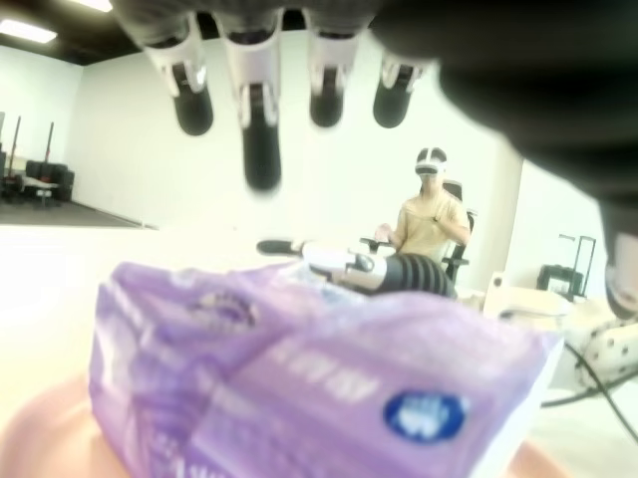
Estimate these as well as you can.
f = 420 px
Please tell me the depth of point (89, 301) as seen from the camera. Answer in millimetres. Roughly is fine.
About 276 millimeters
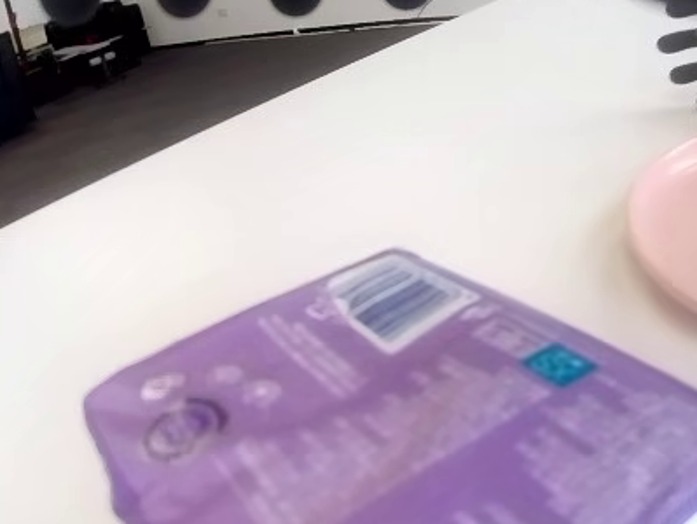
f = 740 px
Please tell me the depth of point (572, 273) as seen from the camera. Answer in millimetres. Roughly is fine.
About 288 millimeters
